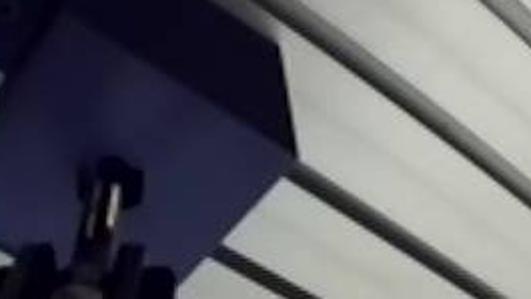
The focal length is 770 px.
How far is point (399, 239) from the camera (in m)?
0.324
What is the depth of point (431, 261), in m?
0.331
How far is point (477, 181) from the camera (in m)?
0.299
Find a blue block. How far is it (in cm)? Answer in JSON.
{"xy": [149, 85], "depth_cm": 19.4}
